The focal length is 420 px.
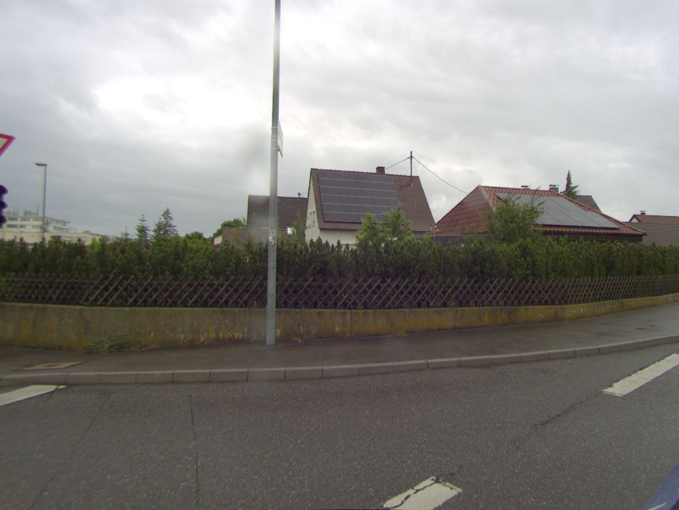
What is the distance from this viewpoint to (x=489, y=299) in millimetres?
8671

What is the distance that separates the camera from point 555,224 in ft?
59.5

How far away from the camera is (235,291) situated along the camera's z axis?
27.6ft

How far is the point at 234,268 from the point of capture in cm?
810

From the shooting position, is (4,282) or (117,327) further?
(4,282)

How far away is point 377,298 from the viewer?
7931 mm

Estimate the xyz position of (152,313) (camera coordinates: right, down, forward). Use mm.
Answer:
(-3420, 1031, 7915)

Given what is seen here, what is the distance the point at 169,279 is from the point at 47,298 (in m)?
2.59

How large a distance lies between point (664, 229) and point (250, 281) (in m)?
39.3

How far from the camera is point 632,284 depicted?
11.1 m

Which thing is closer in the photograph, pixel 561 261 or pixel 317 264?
pixel 317 264

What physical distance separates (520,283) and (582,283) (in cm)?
183

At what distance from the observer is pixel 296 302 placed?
8185 millimetres

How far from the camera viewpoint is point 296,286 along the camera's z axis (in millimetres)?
7924

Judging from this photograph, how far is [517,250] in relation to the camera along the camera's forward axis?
358 inches

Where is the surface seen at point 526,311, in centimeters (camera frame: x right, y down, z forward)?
(397, 115, 880)

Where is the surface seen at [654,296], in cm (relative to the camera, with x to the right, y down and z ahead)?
(883, 112, 1146)

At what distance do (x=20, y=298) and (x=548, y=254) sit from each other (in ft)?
38.7

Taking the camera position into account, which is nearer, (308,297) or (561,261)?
(308,297)

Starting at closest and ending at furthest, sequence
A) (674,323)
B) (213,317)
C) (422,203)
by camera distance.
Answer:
(213,317), (674,323), (422,203)

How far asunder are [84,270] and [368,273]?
559cm

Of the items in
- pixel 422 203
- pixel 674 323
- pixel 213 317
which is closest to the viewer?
pixel 213 317

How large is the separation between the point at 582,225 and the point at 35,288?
64.6ft
